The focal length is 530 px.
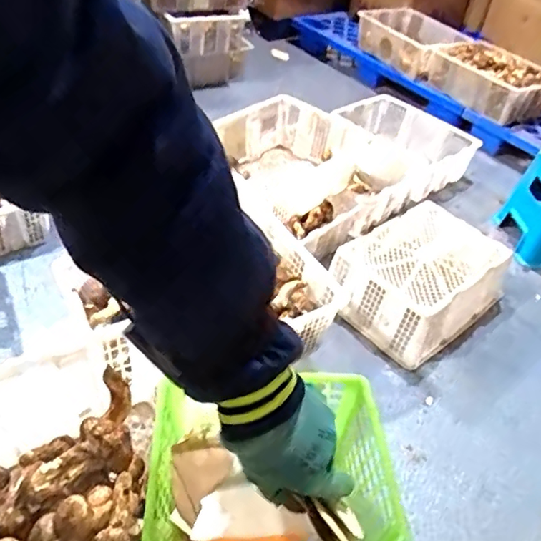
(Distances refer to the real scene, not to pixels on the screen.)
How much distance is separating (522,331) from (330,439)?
3.748ft

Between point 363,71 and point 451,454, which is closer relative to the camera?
point 451,454

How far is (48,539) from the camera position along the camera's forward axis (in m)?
0.575

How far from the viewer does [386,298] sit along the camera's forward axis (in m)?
1.260

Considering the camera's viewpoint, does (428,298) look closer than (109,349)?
No

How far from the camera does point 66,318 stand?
131.8 centimetres

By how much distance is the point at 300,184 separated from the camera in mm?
1642

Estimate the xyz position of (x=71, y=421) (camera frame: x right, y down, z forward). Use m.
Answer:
(-0.270, 0.206, 0.716)

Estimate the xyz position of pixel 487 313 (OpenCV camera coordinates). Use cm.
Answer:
(57.3, 11.2, 139.0)

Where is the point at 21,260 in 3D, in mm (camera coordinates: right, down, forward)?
(-669, -26, 1412)

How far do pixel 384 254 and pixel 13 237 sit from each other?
0.976m

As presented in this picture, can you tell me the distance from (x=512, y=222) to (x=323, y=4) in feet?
4.452

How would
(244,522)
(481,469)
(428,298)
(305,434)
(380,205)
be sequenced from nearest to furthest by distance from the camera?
(305,434)
(244,522)
(481,469)
(428,298)
(380,205)

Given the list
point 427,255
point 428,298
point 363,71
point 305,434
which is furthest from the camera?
point 363,71

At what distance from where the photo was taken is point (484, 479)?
3.577ft

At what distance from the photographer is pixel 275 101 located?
157.8 centimetres

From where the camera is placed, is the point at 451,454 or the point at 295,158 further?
the point at 295,158

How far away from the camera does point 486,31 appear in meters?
2.412

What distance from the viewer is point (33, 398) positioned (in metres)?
0.676

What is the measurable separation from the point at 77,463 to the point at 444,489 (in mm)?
765

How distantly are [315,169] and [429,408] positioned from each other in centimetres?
75.8

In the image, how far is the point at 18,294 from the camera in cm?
131.4

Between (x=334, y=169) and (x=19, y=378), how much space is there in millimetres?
1099
